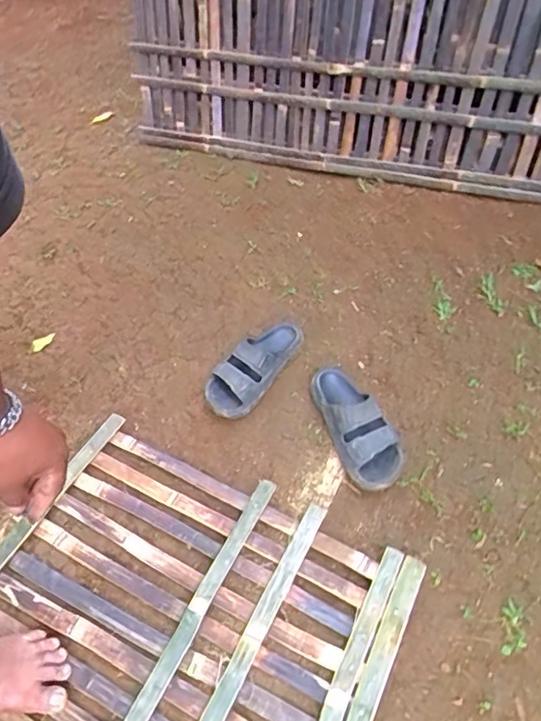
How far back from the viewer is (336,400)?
1065mm

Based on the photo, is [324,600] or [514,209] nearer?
[324,600]

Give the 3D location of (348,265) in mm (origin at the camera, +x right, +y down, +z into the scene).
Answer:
(204, -249, 1377)

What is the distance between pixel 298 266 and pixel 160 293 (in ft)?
1.212

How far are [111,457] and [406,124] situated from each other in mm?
1261

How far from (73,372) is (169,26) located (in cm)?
125.1

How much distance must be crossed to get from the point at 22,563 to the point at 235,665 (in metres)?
0.395

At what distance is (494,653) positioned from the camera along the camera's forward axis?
31.81 inches

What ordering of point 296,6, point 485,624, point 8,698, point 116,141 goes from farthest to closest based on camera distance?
1. point 116,141
2. point 296,6
3. point 485,624
4. point 8,698

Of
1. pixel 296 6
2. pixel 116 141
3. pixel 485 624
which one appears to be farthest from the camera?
pixel 116 141

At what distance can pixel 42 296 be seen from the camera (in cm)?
132.0

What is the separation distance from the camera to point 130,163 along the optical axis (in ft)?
5.761

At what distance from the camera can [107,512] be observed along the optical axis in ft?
3.083

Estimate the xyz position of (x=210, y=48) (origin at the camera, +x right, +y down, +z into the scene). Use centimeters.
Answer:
(-19.6, -102.3, 172.0)

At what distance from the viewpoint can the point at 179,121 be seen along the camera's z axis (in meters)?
1.808

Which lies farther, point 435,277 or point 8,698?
point 435,277

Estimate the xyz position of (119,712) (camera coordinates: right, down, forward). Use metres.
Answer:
(-0.215, 0.500, 0.749)

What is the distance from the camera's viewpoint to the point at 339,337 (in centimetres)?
123.0

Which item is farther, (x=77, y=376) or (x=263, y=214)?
(x=263, y=214)

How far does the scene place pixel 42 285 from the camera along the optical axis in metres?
1.352

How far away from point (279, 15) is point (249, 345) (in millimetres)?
1195

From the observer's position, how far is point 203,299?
1349 mm

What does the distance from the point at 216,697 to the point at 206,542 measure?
0.228 meters
